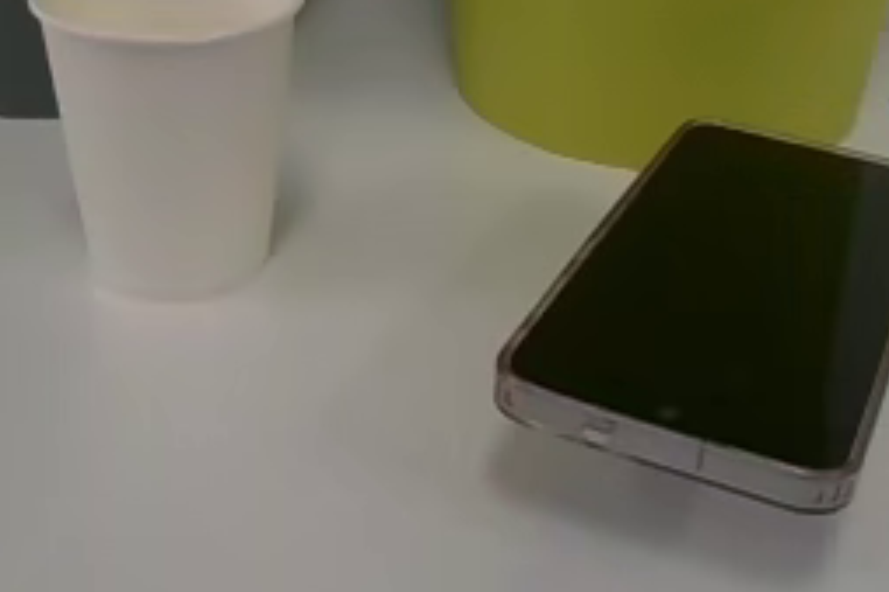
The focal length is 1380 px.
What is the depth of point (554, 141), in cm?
49.1
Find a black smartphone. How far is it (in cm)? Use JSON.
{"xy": [750, 313], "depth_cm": 32.5}
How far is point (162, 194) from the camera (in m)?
0.367
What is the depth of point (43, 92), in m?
0.485
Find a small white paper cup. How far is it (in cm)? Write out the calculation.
Pixel: (173, 103)
Edge pixels: (64, 126), (281, 126)
Apparent size = 281 - 64 = 217 px
True size ≈ 5.7 cm
Depth = focal length * true size / apparent size = 1380 * 5.7 / 217 = 36.2 cm
